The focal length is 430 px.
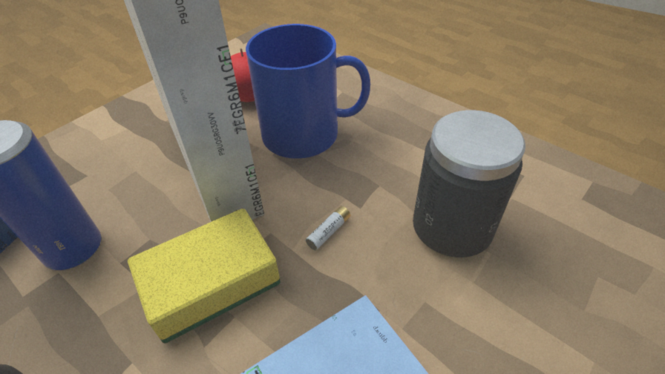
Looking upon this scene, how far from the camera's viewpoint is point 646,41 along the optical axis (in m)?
2.150

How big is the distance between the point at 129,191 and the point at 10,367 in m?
0.232

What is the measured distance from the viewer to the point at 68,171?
481 millimetres

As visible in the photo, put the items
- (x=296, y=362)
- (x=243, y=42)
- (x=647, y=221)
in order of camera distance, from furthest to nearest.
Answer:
(x=243, y=42) > (x=647, y=221) > (x=296, y=362)

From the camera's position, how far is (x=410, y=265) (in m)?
0.388

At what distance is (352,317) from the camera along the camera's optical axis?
1.123ft

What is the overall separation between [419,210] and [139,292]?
23.8 centimetres

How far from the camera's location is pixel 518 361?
0.328 metres

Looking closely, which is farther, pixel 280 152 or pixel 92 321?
pixel 280 152

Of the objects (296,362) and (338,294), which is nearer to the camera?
(296,362)

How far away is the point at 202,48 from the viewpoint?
0.291 metres

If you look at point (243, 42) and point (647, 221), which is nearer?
point (647, 221)

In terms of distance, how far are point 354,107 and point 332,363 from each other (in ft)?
0.920

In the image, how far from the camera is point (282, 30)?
18.37 inches

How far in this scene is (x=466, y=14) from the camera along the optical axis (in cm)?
239.2

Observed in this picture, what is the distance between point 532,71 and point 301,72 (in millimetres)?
1893

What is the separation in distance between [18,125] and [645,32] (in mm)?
2734

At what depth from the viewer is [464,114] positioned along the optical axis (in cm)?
35.1

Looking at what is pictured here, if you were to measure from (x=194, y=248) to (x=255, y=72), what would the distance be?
179 mm

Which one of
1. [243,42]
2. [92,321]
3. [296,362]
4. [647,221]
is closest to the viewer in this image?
[296,362]

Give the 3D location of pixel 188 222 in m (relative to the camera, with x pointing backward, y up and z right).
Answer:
(-0.427, -0.035, -0.141)

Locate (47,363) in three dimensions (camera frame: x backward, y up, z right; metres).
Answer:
(-0.335, -0.136, -0.220)

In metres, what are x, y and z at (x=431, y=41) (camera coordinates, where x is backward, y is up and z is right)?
(-2.197, 0.733, 0.501)
